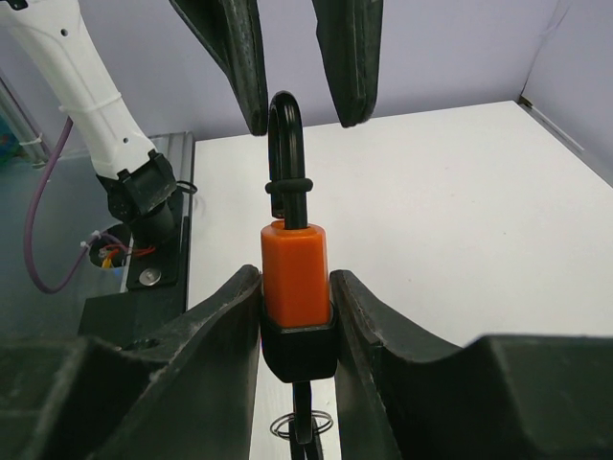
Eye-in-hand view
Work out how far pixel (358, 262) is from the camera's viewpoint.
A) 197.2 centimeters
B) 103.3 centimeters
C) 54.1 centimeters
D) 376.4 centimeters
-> C
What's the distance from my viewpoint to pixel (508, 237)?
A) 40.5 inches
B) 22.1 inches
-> B
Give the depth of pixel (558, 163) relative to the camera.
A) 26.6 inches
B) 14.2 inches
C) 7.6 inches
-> A
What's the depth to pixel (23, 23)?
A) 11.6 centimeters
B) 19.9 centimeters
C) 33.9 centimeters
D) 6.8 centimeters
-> C
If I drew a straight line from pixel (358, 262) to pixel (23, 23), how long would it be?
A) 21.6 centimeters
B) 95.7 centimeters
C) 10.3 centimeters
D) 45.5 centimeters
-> D
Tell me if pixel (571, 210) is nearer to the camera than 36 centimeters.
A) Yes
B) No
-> B
